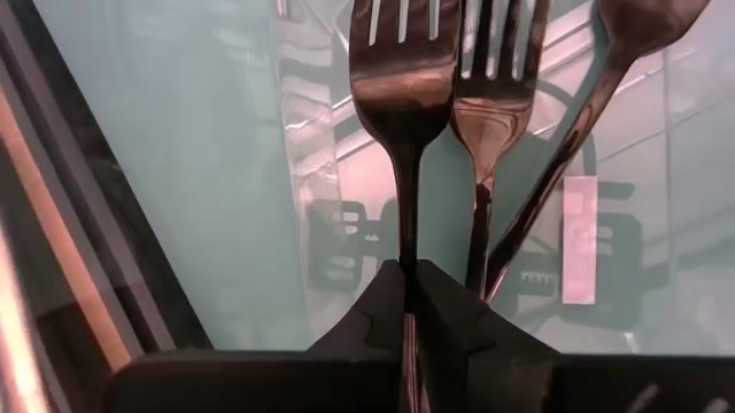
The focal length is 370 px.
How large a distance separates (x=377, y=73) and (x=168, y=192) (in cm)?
8.4

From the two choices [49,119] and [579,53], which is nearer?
[579,53]

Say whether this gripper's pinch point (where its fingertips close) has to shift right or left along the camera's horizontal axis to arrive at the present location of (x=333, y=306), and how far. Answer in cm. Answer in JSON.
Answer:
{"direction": "left", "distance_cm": 2.2}

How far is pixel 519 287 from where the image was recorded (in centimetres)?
11.0

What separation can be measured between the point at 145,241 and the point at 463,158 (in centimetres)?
11.0

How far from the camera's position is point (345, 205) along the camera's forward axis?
0.117m

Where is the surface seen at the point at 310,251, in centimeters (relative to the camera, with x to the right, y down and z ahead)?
(-1.9, 1.4, 12.1)

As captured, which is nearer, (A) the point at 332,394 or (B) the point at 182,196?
(A) the point at 332,394

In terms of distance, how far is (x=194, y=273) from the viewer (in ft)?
0.422

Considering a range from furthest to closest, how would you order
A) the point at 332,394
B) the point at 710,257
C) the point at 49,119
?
the point at 49,119 → the point at 710,257 → the point at 332,394

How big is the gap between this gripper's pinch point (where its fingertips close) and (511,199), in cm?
3.9

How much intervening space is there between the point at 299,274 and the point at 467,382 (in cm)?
7.4

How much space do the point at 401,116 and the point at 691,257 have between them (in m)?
0.090

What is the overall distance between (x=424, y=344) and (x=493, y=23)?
8.4cm

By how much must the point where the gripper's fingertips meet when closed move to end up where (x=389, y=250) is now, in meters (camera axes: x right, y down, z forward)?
(-0.004, -0.006, 0.007)

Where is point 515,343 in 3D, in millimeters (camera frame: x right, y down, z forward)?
(24, 22, 61)

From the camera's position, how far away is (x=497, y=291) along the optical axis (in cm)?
11.2

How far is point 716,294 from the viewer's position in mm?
102

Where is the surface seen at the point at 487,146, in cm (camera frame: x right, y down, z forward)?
(3.2, -1.7, 10.1)

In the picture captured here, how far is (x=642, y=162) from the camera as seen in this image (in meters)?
0.102

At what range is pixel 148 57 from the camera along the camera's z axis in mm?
124

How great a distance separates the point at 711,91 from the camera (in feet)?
0.320

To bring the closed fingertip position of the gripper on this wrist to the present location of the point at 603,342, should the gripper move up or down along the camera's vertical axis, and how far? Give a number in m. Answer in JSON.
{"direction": "down", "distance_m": 0.020}

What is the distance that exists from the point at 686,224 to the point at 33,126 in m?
0.207

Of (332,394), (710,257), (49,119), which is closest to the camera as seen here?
(332,394)

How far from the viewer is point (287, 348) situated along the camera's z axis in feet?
0.406
